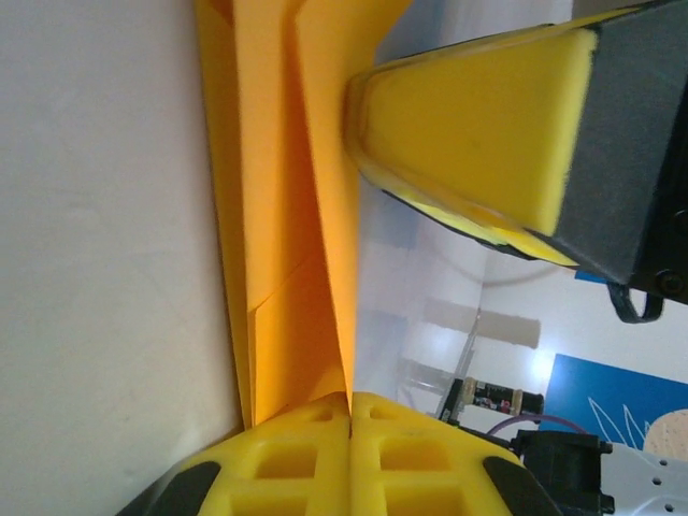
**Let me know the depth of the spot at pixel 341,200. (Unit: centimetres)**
8.4 cm

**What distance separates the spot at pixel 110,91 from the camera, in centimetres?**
4.3 cm

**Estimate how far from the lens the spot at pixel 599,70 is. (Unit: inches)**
2.7 in

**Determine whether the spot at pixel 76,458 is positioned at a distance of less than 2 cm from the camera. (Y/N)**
N

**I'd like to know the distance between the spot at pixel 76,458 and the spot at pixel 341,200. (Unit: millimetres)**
58 mm

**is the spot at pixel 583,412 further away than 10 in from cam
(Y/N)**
Y

